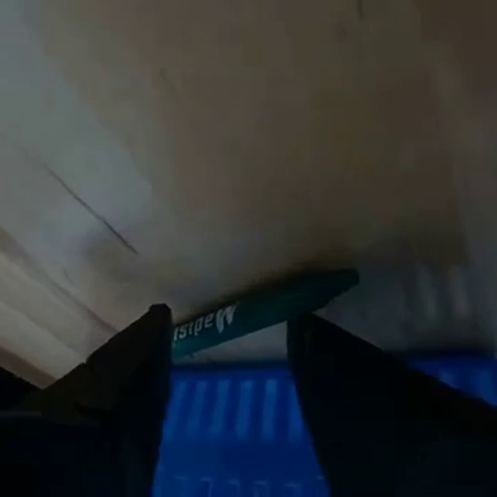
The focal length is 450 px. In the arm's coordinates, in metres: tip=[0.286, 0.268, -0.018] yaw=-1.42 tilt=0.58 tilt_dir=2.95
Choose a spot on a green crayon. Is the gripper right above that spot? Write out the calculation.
Green crayon: at (272, 304)
Spot straight below the gripper: (240, 330)
Gap right in the picture ~ 0.006 m
Gap up in the picture ~ 0.024 m
Picture right, in the arm's axes = (cos(yaw), sin(yaw)) = (cos(-1.42), sin(-1.42)) = (0.150, -0.989)
Picture up, in the arm's axes = (-sin(yaw), cos(yaw)) = (0.989, 0.150)
Move = gap right * picture right + gap up * picture up = 0.006 * (0.150, -0.989) + 0.024 * (0.989, 0.150) = (0.025, -0.002) m
Target = tip + move = (0.286, 0.268) + (0.025, -0.002) = (0.311, 0.266) m
Distance to move = sqrt(0.025**2 + (-0.002)**2) = 0.025 m
Lined up (within 0.02 m)? 0.025 >= 0.02, so no
